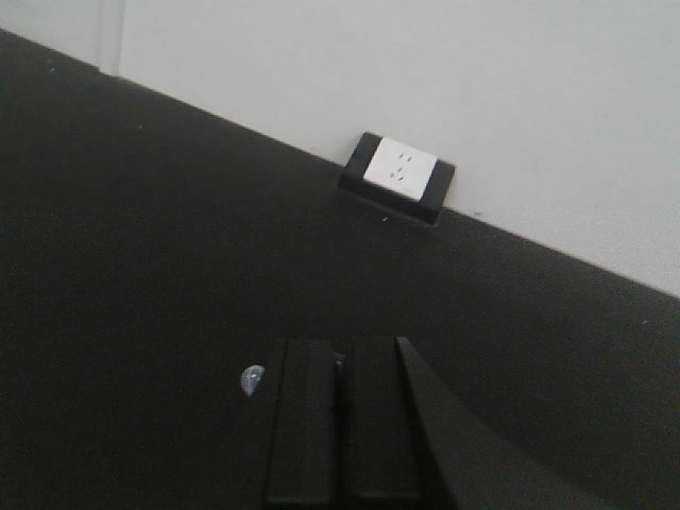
depth check: the surface at (86, 346) vs the surface at (424, 148), which is farther
The surface at (424, 148) is farther.

For the surface at (251, 224) and the surface at (142, 21), which is farther from the camera?
Farther: the surface at (142, 21)

Is the distance from the camera to the surface at (41, 447) smaller than the distance from the camera to the surface at (200, 22)? Return a boolean.
True

If I'm looking through this camera, how far away is the surface at (519, 251) in m?
It's roughly 0.735 m from the lens.

what is distance between the surface at (200, 22) and the surface at (519, 251)
In m, please.
About 0.570 m apart.

